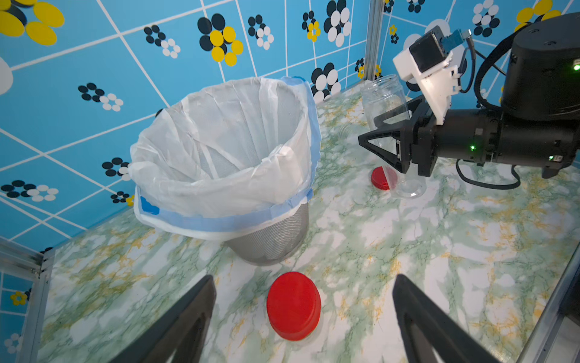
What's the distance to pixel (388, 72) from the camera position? 849 mm or so.
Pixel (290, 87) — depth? It's about 326 mm away.
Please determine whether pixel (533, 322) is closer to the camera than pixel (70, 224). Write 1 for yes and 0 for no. 1
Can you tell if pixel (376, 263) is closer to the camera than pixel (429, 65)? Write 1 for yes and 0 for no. 0
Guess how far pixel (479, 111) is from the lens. Depth: 226 mm.
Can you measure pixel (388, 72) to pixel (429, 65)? Approximately 737 mm.
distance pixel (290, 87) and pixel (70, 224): About 660 mm.
